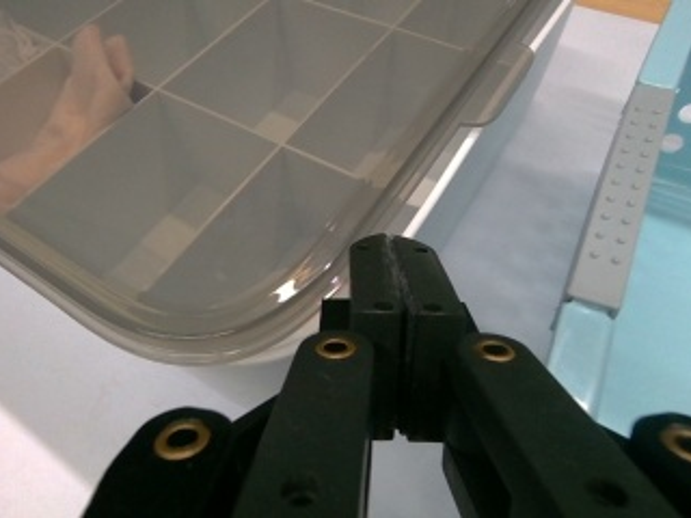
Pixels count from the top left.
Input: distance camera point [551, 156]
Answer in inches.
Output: 9.2 inches.
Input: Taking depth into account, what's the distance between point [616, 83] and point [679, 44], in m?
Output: 0.127 metres.
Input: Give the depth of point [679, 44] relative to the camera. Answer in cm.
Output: 14.5 centimetres.
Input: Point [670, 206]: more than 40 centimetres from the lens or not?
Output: Nope.
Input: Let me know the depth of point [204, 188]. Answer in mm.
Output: 218 millimetres.
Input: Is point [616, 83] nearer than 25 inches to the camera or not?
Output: Yep.
